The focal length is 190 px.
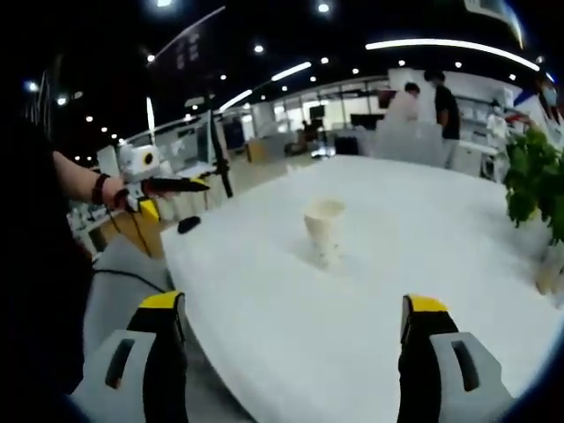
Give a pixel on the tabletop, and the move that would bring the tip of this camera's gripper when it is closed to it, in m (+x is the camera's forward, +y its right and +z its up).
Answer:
[290, 317], offset (0.125, -0.013, -0.100)

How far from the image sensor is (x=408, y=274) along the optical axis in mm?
275

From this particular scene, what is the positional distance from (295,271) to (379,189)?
18.78 inches

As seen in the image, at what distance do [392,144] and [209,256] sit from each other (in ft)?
3.783

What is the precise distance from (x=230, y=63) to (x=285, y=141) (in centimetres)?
276.3

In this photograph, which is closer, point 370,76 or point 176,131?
point 370,76

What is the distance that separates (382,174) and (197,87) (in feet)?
17.249

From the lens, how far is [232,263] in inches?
15.45

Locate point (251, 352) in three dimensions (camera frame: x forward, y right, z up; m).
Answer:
(0.202, -0.055, -0.191)

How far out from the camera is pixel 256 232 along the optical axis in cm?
49.7

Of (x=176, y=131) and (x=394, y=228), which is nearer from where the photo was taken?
(x=394, y=228)

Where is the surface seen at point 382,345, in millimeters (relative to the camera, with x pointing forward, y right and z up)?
(179, 119, -172)

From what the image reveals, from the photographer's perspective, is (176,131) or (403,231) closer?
(403,231)

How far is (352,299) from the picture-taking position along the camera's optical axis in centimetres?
26.2

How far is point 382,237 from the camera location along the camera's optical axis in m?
0.385

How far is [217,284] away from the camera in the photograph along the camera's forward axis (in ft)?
1.103

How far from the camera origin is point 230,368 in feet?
0.583

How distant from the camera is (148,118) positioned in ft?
12.892
